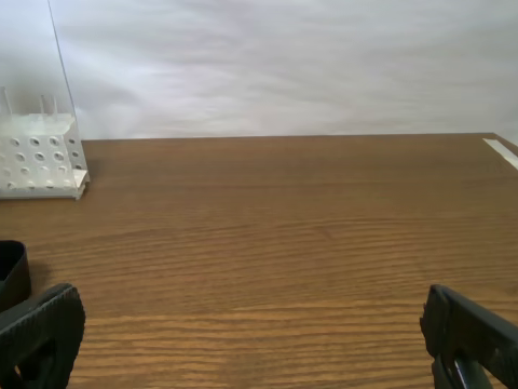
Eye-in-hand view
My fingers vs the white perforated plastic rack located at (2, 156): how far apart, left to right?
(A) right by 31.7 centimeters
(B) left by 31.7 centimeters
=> B
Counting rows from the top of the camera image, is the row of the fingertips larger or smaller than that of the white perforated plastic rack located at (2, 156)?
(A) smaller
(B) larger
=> B
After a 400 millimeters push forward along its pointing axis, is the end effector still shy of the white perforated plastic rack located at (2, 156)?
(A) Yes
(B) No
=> B
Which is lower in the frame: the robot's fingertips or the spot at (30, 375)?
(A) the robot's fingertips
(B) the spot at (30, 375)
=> B
